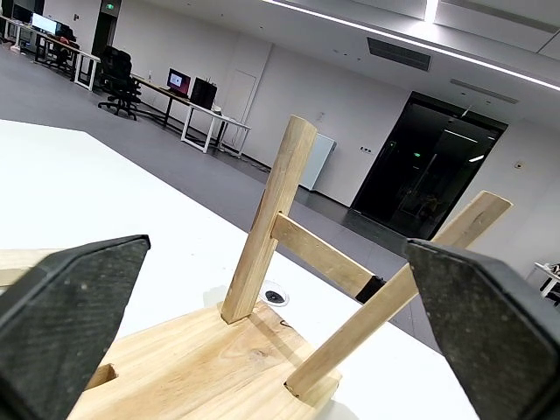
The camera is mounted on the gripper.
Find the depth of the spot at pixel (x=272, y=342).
~27.0 cm
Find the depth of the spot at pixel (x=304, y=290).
~43.5 cm
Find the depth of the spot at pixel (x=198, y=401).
~18.9 cm
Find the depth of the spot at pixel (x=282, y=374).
~24.1 cm
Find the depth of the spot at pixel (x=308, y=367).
~22.5 cm
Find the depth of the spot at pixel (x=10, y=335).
~4.4 cm
